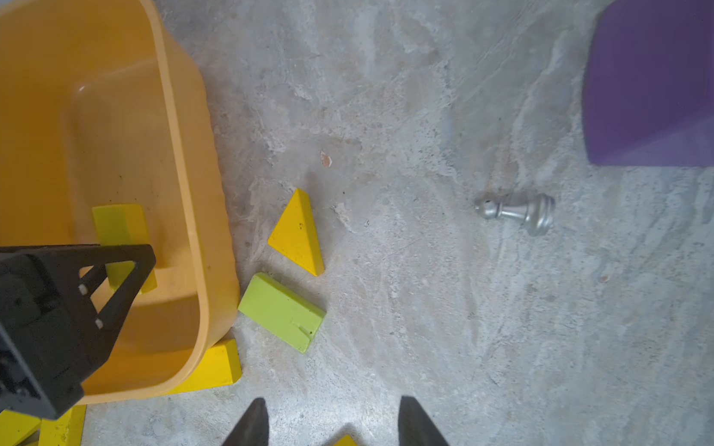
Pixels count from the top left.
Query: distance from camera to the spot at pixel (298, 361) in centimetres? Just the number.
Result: 21.9
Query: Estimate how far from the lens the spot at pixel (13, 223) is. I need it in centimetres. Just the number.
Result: 19.6
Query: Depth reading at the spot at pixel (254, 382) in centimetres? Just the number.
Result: 22.1
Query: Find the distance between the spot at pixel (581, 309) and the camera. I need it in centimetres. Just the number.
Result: 20.2
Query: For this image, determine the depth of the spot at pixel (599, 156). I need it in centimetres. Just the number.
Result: 19.7
